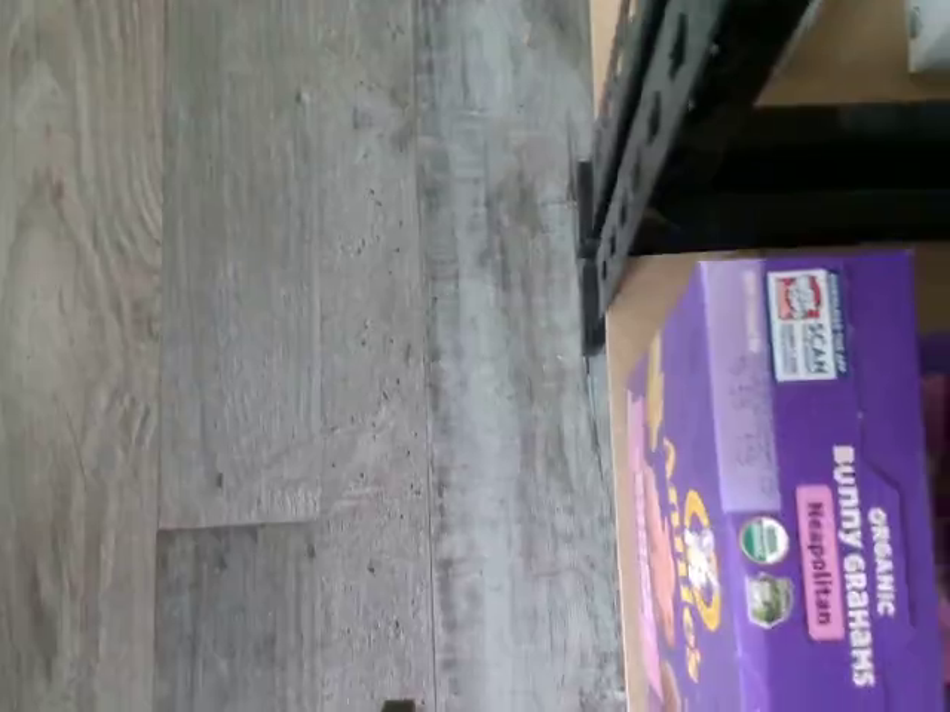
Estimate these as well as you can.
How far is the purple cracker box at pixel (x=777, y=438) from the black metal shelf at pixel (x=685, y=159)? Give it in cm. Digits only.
16.5

